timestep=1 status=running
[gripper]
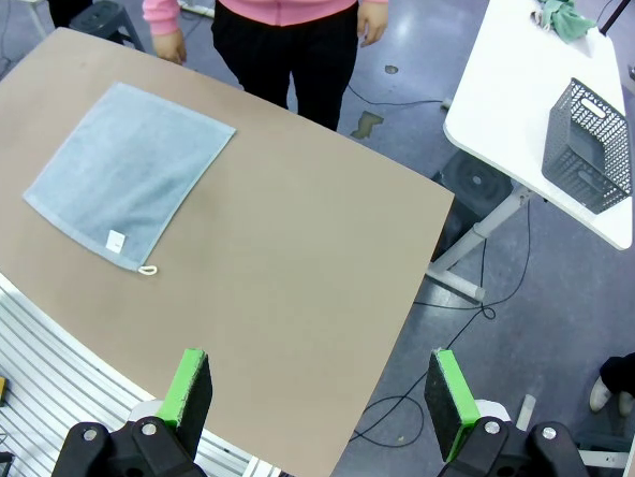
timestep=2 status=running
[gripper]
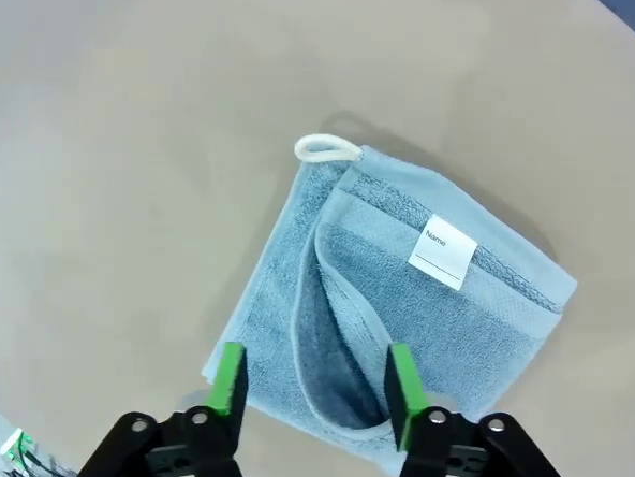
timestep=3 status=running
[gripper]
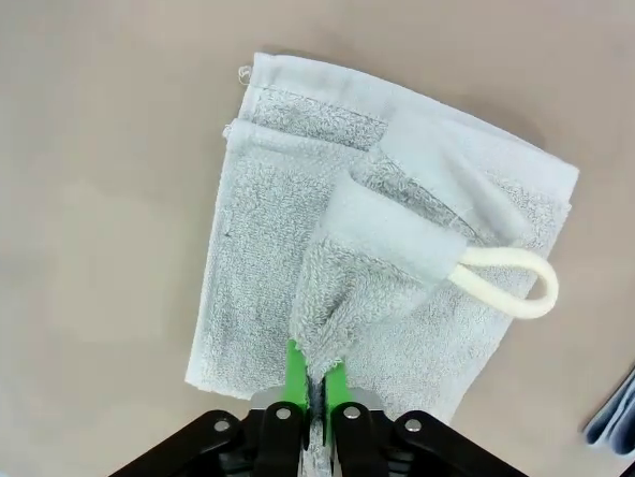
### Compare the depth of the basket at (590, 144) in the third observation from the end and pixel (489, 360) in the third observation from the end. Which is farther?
pixel (489, 360) in the third observation from the end

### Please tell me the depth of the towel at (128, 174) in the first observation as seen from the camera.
about 27.2 in

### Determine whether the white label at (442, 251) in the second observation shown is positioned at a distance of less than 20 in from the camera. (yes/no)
yes

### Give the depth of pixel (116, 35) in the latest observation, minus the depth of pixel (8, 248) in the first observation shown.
-18.1 in

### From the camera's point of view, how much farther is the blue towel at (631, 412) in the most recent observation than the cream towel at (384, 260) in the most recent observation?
about 4.8 in

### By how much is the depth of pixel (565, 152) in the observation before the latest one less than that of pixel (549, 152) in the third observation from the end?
24.2 in

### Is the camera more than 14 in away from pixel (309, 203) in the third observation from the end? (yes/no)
yes

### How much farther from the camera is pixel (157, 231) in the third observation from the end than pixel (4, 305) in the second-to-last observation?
14.9 in

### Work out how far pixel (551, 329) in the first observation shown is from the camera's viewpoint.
about 63.2 in

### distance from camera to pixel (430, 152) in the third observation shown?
about 6.4 in

